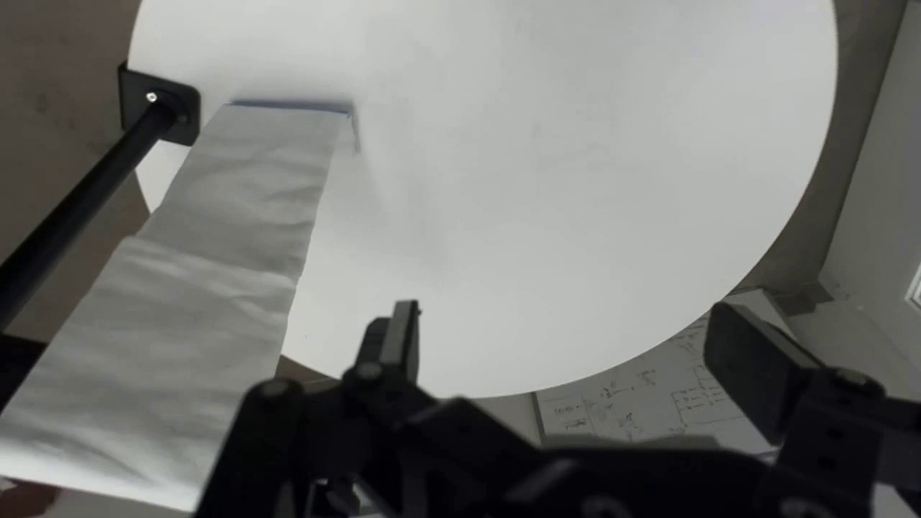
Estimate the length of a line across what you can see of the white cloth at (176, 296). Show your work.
Actual size ≈ 15.7 cm
Opposite edges: (111, 257), (277, 357)
Apparent size = sqrt((277 - 111)^2 + (357 - 257)^2) = 194 px
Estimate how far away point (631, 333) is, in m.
0.909
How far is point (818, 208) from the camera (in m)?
1.701
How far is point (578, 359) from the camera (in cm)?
94.8
